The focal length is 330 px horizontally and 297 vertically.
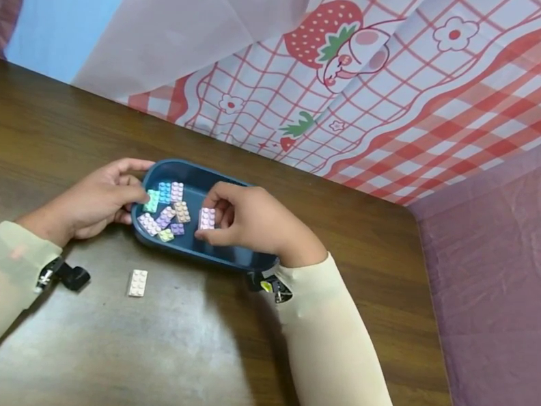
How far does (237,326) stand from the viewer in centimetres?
51.9

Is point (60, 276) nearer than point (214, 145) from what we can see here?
Yes

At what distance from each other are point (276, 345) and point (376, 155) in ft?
1.405

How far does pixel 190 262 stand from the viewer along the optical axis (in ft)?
1.728

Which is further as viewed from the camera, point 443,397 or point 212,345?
point 443,397

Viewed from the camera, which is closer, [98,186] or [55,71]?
[98,186]

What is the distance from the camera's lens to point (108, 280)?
45.1cm

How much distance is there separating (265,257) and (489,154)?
0.499 meters

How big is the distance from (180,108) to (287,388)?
1.816 feet

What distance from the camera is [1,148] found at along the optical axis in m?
0.456

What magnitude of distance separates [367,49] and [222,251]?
40.2 cm

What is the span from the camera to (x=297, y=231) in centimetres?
43.3

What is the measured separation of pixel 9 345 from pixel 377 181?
713 millimetres

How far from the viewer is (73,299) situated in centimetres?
42.1

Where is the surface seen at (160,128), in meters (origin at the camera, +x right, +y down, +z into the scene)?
(-0.217, -0.163, 0.630)

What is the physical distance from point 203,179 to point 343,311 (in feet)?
1.069

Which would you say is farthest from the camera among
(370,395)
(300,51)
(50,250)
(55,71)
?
(55,71)

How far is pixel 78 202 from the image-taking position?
0.389m

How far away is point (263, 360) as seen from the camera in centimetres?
51.3

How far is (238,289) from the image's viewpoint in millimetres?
543

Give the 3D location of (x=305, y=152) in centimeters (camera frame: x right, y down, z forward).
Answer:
(7.1, -11.7, 69.0)

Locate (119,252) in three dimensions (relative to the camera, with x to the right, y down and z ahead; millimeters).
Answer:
(-226, 81, 478)

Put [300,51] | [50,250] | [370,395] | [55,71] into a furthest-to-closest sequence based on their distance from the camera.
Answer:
1. [55,71]
2. [300,51]
3. [370,395]
4. [50,250]
